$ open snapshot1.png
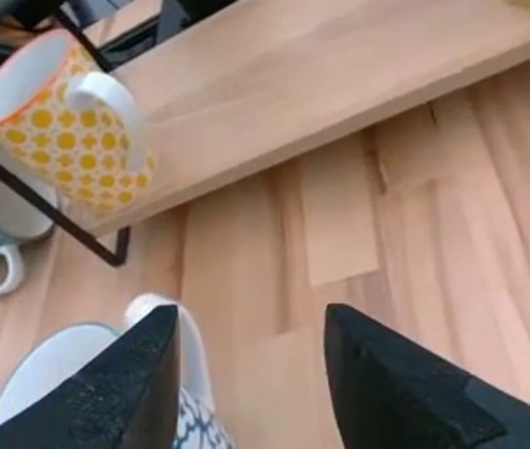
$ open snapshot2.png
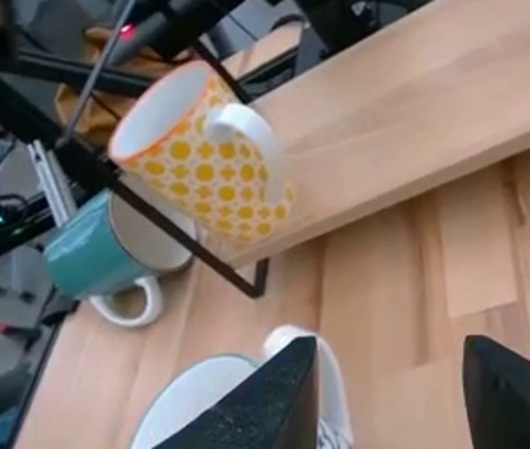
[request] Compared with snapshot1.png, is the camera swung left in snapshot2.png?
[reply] yes
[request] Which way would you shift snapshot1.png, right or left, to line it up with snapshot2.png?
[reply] right
